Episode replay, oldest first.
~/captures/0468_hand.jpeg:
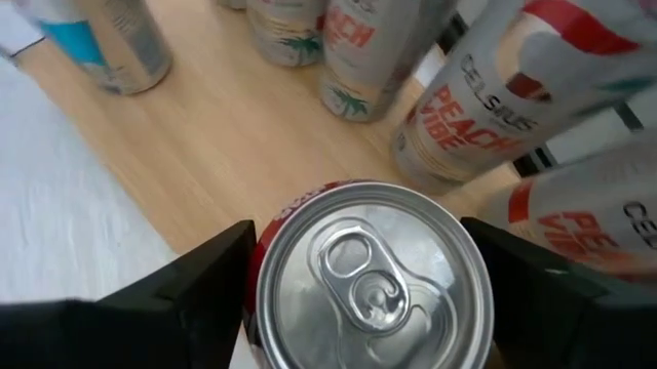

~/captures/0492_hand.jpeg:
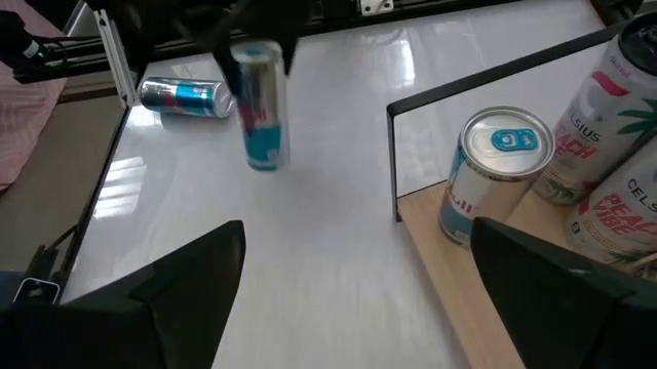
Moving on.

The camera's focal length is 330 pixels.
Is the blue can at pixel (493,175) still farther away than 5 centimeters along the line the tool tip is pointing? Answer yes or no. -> yes
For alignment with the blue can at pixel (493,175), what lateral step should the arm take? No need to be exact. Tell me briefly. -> My estimate is 9 centimeters right.
